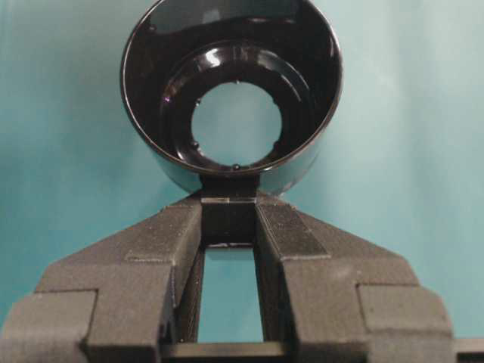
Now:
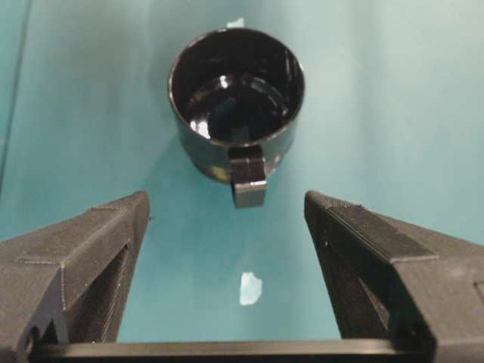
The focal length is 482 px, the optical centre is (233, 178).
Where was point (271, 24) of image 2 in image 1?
hidden
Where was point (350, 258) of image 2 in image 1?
on the gripper
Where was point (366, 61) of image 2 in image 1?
[414, 88]
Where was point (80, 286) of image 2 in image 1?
on the gripper
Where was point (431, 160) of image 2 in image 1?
out of view
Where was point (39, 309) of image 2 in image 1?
on the gripper
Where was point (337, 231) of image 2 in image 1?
on the gripper
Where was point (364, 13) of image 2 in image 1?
[407, 24]
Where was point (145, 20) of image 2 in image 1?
hidden
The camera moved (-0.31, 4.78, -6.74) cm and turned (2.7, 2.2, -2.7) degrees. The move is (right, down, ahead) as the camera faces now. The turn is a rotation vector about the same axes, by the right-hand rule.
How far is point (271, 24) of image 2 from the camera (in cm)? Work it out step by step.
Same point in image 1: hidden, so can't triangulate
Depth ~ 33.5 cm
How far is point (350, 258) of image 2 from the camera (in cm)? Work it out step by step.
Same point in image 1: it moves with the camera, so can't triangulate
Depth ~ 12.3 cm
